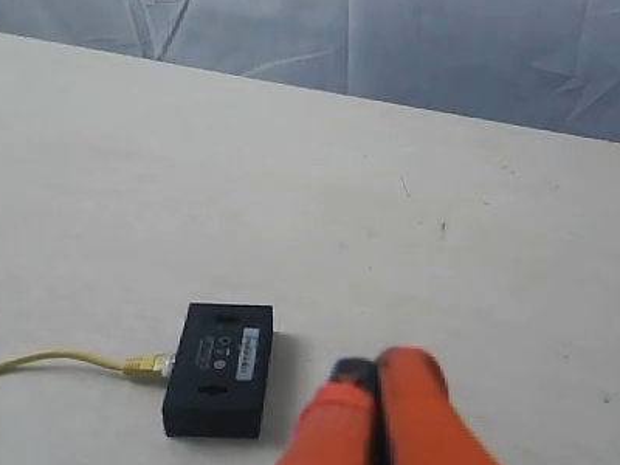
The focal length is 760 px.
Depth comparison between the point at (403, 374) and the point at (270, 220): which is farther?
The point at (270, 220).
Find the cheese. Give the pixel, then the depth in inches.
I don't see the cheese anywhere in the frame.
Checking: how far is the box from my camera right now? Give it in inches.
18.0in.
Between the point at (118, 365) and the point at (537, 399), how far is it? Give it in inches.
10.3in.
